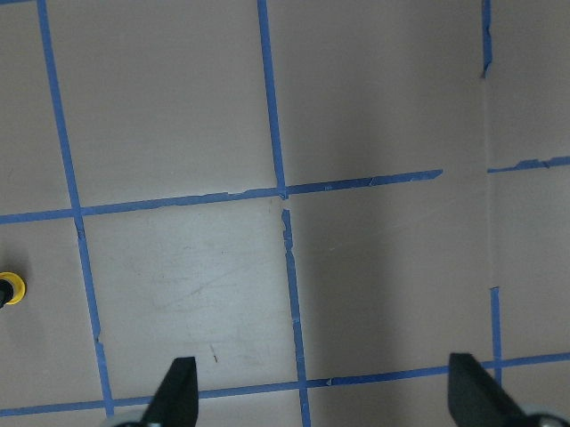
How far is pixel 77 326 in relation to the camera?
49.7 centimetres

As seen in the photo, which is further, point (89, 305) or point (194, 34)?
point (89, 305)

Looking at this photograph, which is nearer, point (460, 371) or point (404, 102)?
point (460, 371)

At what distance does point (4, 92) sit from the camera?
461mm

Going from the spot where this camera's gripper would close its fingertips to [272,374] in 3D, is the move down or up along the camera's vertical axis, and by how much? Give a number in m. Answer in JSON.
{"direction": "down", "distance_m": 0.139}

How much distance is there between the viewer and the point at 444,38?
45.8cm

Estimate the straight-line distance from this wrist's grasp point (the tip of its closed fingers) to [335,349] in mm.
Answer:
362

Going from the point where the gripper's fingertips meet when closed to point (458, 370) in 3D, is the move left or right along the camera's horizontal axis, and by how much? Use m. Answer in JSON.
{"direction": "right", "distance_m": 0.044}

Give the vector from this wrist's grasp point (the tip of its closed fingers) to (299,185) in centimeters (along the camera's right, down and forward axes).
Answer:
(0.2, -9.2, 31.8)

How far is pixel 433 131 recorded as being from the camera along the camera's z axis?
0.471 metres

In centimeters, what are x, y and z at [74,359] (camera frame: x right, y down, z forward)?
(-26.0, 17.7, 50.3)

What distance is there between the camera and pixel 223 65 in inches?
18.09

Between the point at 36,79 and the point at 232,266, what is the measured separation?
0.304 m

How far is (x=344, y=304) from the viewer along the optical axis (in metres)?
0.497

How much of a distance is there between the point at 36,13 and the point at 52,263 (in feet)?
0.923

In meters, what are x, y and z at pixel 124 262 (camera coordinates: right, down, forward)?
(-0.193, 0.056, 0.488)

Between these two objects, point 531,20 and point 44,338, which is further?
point 44,338

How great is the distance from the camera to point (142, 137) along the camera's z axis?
0.469 metres

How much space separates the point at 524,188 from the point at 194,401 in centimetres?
46.7

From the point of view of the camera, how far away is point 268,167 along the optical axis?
0.475 metres

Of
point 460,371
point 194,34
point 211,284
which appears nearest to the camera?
point 460,371

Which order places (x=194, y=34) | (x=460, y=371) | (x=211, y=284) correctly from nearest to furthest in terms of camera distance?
(x=460, y=371), (x=194, y=34), (x=211, y=284)

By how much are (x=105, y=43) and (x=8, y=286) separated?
296mm

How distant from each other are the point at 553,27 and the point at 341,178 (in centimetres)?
28.8

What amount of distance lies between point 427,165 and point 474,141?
2.32 inches

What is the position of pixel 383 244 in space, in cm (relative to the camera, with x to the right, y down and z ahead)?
(11.3, 3.4, 48.7)

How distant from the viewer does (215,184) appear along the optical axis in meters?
0.477
